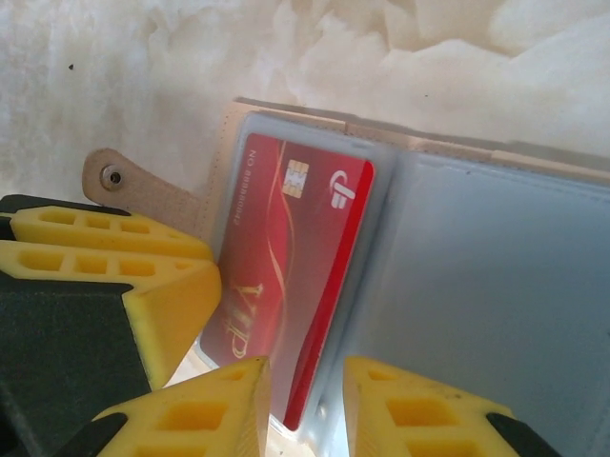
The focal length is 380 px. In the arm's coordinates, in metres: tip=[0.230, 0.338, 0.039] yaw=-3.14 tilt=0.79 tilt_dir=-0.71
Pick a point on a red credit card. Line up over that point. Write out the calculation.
Red credit card: pixel (299, 195)
Spot straight below the gripper: (346, 356)
Offset right in the picture: about -0.016 m
Offset up in the picture: about 0.047 m
Picture right, in the arm's axes = (cos(yaw), sin(yaw)) = (cos(-3.14), sin(-3.14)) = (-1.000, -0.002)
Picture up, in the arm's axes = (-sin(yaw), cos(yaw)) = (0.002, -1.000)
Move = offset right * picture right + offset up * picture up = -0.016 * (-1.000, -0.002) + 0.047 * (0.002, -1.000) = (0.016, -0.047) m
Target = tip + move = (0.230, 0.338) + (0.016, -0.047) = (0.246, 0.291) m
Distance to move = sqrt(0.016^2 + (-0.047)^2) = 0.050 m
Lined up already (within 0.02 m)? 0.050 >= 0.02, so no
